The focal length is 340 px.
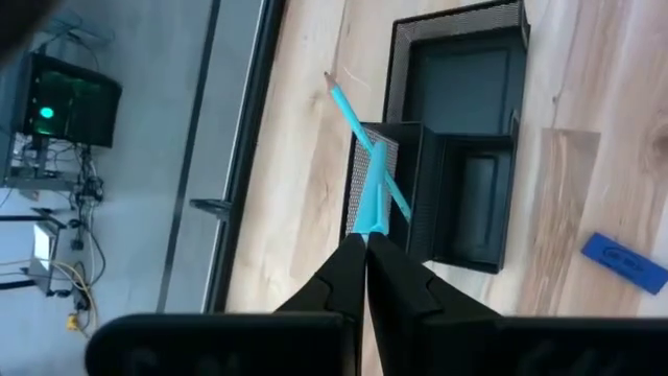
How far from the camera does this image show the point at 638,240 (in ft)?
0.778

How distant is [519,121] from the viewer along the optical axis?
0.915ft

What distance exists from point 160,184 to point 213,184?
50.3cm

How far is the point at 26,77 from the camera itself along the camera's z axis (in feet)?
6.657

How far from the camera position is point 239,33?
1.748 m

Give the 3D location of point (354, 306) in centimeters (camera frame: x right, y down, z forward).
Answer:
(0.3, 2.1, 6.2)

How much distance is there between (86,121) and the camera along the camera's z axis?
89.53 inches

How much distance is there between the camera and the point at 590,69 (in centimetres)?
25.9

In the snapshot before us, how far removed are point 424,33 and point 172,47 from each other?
2.195 meters

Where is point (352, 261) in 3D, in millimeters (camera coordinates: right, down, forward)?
(4, 17, 83)

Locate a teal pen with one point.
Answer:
(372, 188)

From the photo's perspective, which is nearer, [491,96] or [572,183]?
[572,183]

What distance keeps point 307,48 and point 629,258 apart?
1.217ft

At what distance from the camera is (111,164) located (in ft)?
7.876

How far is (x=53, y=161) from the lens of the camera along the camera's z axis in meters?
2.565

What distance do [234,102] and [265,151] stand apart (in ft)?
4.714

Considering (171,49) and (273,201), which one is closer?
(273,201)

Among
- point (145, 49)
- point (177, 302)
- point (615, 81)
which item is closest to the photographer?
point (615, 81)
